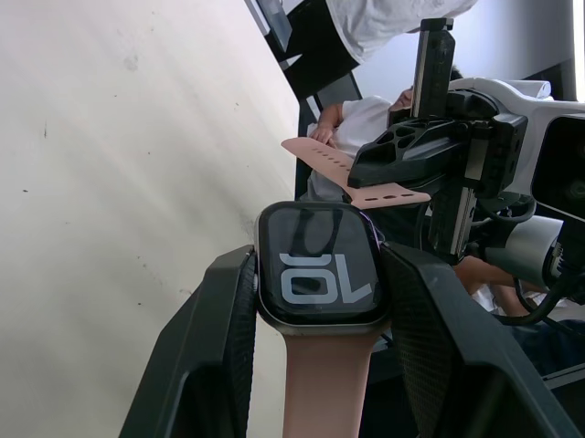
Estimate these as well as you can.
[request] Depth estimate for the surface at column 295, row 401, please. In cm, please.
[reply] 9.6 centimetres
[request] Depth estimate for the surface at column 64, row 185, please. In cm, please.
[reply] 15.4 centimetres
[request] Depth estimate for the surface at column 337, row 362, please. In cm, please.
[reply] 9.2 centimetres
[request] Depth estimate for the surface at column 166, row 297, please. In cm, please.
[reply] 18.4 centimetres
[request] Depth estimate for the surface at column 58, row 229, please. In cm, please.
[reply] 14.4 centimetres
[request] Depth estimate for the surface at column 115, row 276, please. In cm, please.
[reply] 16.0 centimetres
